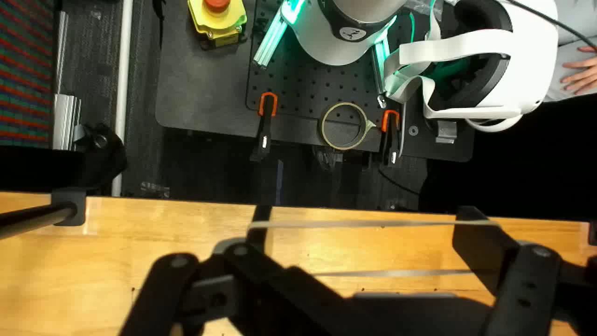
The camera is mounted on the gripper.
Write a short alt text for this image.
A wrist-camera view over a wooden surface, with a white headset, clamps and a roll of tape on a dark table beyond.
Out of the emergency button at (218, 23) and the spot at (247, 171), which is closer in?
the emergency button at (218, 23)
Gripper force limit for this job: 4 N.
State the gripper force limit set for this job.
The gripper force limit is 4 N.
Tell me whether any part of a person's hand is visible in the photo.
Yes, at the right edge.
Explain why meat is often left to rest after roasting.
Resting lets the juices settle back through the meat, so less is lost when it is carved.
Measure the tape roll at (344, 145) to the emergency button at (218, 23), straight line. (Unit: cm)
29.5 centimeters
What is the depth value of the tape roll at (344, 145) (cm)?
62.9 centimeters
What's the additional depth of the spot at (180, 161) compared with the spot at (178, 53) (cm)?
87.4 centimeters
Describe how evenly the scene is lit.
The lighting is uneven, with a bright wooden surface at the bottom and much darker areas above it.
